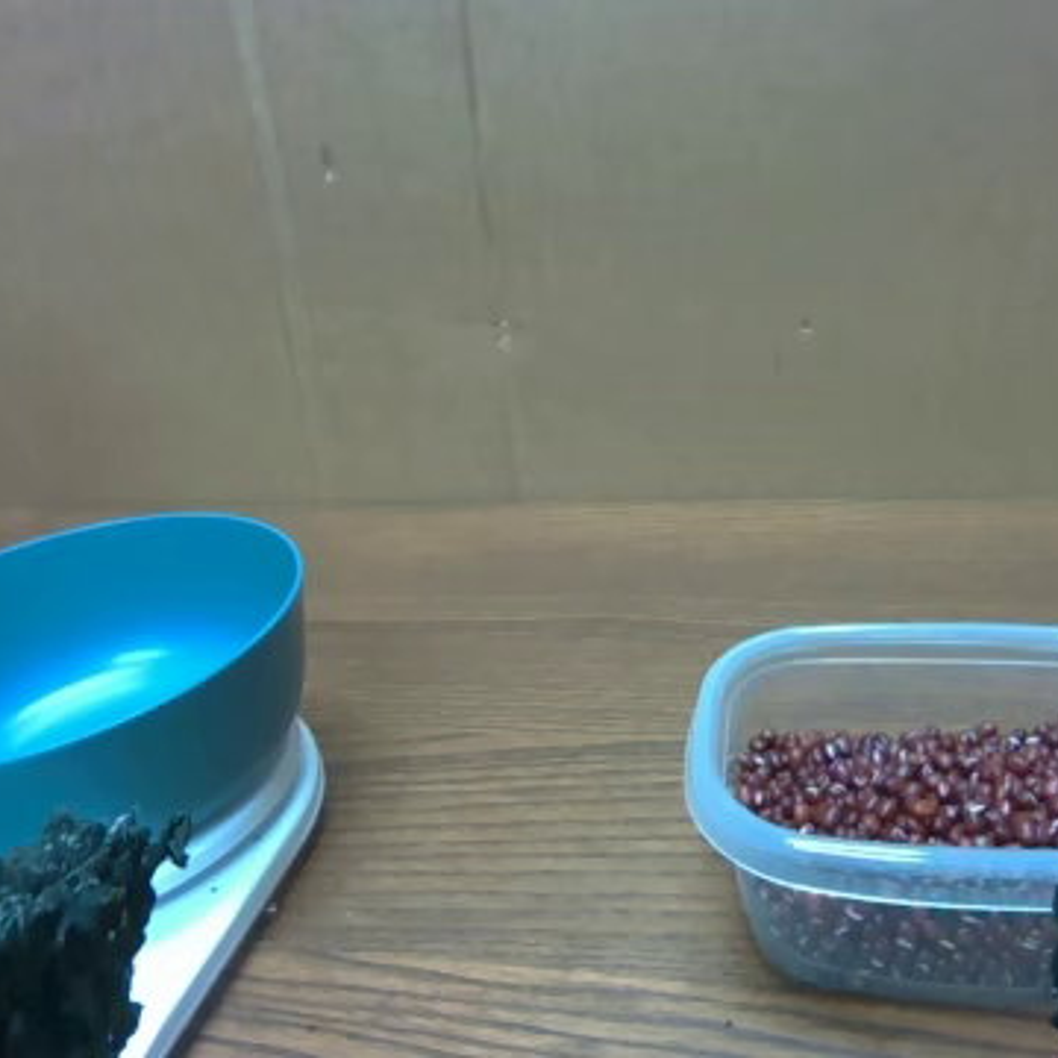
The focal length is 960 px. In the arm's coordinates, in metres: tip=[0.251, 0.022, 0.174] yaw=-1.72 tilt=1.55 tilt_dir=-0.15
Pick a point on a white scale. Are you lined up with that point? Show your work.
White scale: pixel (248, 847)
Where the gripper would land if lowered straight down: below the picture
Offset right in the picture ≈ -0.145 m
Offset up in the picture ≈ 0.183 m
Picture right, in the arm's axes = (cos(yaw), sin(yaw)) = (cos(-1.72), sin(-1.72)) = (-0.149, -0.989)
Picture up, in the arm's axes = (-sin(yaw), cos(yaw)) = (0.989, -0.149)
Move = offset right × picture right + offset up × picture up = -0.145 × (-0.149, -0.989) + 0.183 × (0.989, -0.149) = (0.203, 0.116) m
New position = tip + move = (0.251, 0.022) + (0.203, 0.116) = (0.454, 0.138) m
Distance to move = √(0.203² + 0.116²) = 0.234 m
Lined up (within 0.02 m)? 0.234 ≥ 0.02, so no
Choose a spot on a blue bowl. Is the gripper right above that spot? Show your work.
Blue bowl: pixel (72, 680)
Where the gripper would land if lowered straight down: below the picture
Offset right in the picture ≈ -0.242 m
Offset up in the picture ≈ 0.258 m
Picture right, in the arm's axes = (cos(yaw), sin(yaw)) = (cos(-1.72), sin(-1.72)) = (-0.149, -0.989)
Picture up, in the arm's axes = (-sin(yaw), cos(yaw)) = (0.989, -0.149)
Move = offset right × picture right + offset up × picture up = -0.242 × (-0.149, -0.989) + 0.258 × (0.989, -0.149) = (0.291, 0.201) m
New position = tip + move = (0.251, 0.022) + (0.291, 0.201) = (0.542, 0.223) m
Distance to move = √(0.291² + 0.201²) = 0.354 m
Lined up (within 0.02 m)? 0.354 ≥ 0.02, so no
